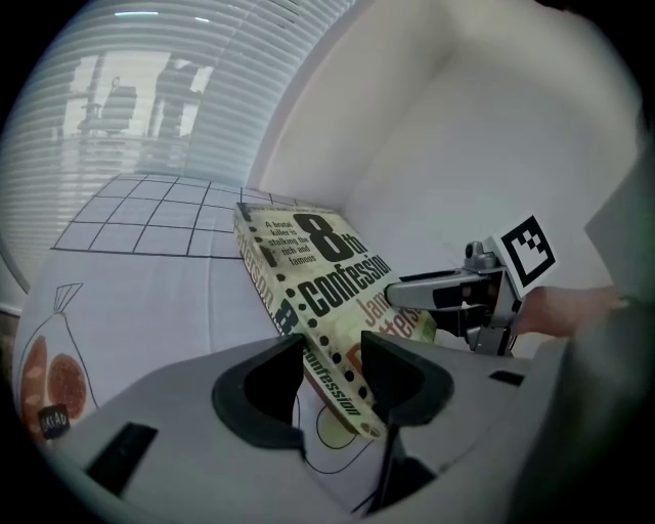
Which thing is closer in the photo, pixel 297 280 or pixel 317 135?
pixel 297 280

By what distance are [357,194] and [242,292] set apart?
0.42 m

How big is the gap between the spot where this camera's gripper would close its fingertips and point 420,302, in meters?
0.08

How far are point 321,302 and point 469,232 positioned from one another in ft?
1.05

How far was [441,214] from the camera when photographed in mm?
282

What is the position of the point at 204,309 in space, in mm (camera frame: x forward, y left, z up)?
(117, 116, -46)

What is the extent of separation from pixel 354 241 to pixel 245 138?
0.31 m

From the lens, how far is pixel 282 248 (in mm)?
132

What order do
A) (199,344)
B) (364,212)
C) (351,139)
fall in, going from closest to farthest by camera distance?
(199,344) → (351,139) → (364,212)

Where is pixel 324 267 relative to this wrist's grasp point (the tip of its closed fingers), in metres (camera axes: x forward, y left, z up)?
(0.026, 0.012, 0.047)

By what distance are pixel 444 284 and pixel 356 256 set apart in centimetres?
8.9

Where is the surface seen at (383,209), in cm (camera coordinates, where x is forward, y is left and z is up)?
(38.9, -14.5, 13.6)

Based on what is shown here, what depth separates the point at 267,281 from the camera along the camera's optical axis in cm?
11.3

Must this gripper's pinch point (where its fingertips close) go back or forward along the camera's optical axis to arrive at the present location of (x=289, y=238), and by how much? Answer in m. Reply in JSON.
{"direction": "forward", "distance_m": 0.035}

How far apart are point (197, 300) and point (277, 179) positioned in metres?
0.31

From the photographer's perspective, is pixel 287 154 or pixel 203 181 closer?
pixel 203 181

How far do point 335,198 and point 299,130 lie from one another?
21.8 cm

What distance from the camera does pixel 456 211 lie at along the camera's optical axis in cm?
25.8

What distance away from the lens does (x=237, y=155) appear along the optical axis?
26.3 cm

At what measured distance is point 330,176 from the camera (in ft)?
1.27

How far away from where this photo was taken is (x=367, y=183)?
424 millimetres

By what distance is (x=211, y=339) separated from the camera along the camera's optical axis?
0.10 meters

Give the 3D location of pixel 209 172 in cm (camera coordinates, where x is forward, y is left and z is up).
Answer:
(25.6, 25.7, 18.8)

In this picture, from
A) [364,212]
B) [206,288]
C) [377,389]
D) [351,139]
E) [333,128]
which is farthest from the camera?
[364,212]

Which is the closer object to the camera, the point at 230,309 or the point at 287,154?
the point at 230,309

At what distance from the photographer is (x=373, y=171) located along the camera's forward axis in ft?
1.34

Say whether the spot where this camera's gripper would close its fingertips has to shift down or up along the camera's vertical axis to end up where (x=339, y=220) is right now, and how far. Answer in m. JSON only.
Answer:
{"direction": "up", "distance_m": 0.109}
